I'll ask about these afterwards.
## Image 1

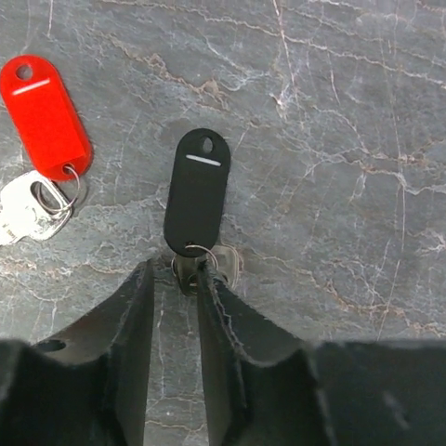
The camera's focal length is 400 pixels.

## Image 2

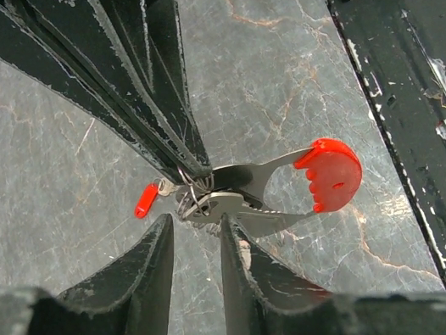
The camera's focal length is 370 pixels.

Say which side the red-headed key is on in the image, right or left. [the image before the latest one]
left
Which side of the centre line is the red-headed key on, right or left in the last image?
right
